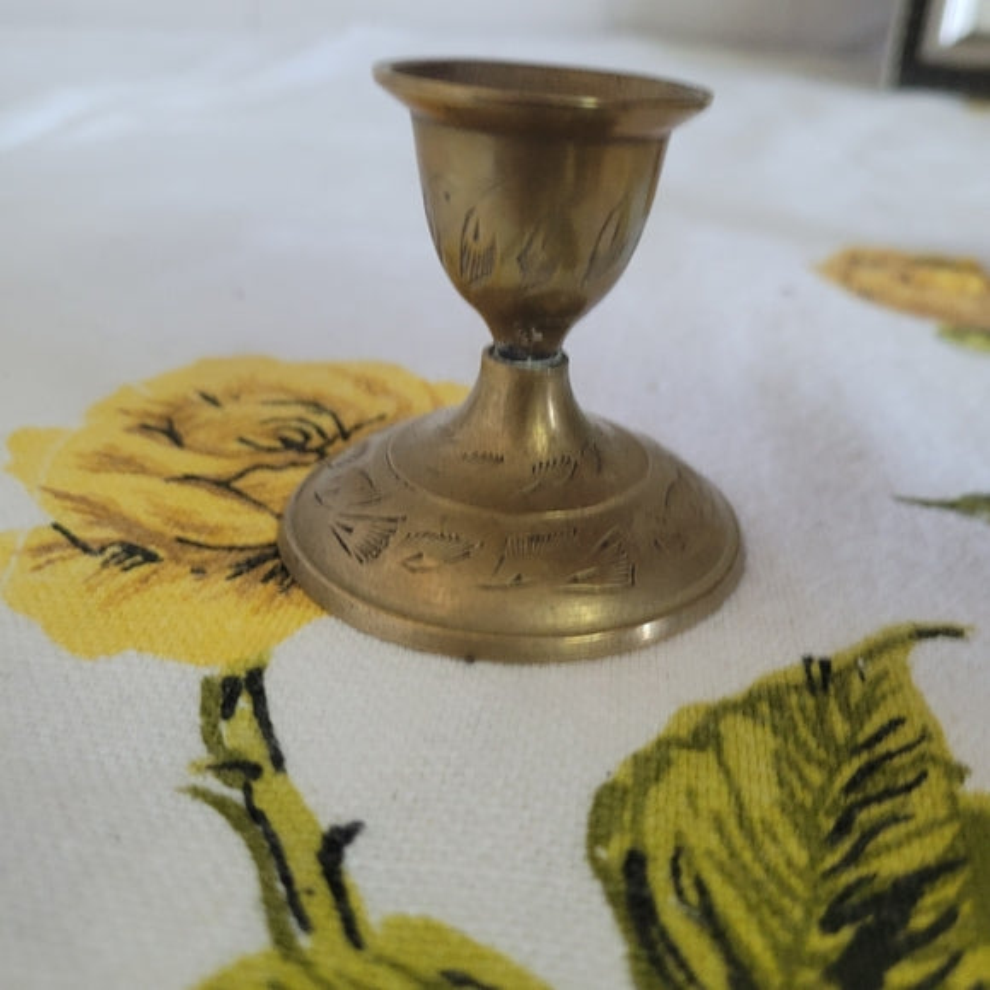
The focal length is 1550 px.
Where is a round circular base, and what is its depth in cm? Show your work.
Position in the image: (512, 536)
Edge pixels: (284, 526), (741, 550)
Size in pixels = sqrt((741 - 284)**2 + (550 - 526)**2) = 458 px
Actual size ~ 6.0 cm
Distance from the camera = focal length * actual size / size in pixels = 1550 * 6.0 / 458 = 20.3 cm
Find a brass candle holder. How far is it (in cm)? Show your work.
Position in the image: (521, 441)
Edge pixels: (506, 656), (547, 67)
Size in pixels = sqrt((547 - 506)**2 + (656 - 67)**2) = 590 px
Actual size ~ 7.6 cm
Distance from the camera = focal length * actual size / size in pixels = 1550 * 7.6 / 590 = 20.0 cm
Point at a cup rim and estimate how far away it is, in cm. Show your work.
Position in the image: (535, 89)
Edge pixels: (374, 75), (709, 99)
Size in pixels = sqrt((709 - 374)**2 + (99 - 75)**2) = 336 px
Actual size ~ 4.3 cm
Distance from the camera = focal length * actual size / size in pixels = 1550 * 4.3 / 336 = 19.8 cm
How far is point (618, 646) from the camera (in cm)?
19.6
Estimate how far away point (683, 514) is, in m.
0.214
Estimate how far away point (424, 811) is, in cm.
17.4
